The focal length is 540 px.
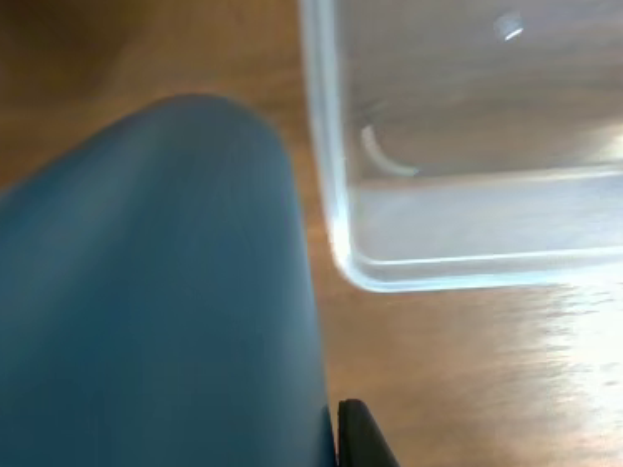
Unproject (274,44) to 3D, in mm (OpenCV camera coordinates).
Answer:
(-18, -97, 277)

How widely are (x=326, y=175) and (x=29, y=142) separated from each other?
7.33 inches

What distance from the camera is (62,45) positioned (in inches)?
10.99

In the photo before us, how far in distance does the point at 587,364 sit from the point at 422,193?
16.8cm

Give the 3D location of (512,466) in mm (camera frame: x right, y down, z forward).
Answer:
(146, 169, 381)

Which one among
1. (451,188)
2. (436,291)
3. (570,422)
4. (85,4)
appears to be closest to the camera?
(85,4)

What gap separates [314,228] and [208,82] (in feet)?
0.324

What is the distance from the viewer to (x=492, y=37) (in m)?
0.274

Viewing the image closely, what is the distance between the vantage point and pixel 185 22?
0.274 meters

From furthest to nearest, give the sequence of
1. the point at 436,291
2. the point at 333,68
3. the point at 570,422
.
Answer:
the point at 570,422 → the point at 436,291 → the point at 333,68

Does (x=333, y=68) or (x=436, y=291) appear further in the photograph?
(x=436, y=291)

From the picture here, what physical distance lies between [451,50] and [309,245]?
5.20 inches

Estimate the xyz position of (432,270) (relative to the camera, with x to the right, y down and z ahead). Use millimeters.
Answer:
(50, 15, 219)

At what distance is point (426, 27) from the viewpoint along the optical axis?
0.897 feet

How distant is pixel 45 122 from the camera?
11.58 inches

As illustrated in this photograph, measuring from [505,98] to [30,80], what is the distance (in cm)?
25.1

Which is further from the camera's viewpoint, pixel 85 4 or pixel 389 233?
pixel 389 233

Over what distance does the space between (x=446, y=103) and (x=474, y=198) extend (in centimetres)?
5.7

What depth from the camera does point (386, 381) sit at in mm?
355

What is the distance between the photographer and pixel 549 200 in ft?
1.003

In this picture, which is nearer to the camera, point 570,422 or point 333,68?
point 333,68

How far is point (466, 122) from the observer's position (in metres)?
0.290

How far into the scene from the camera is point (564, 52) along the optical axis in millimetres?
276
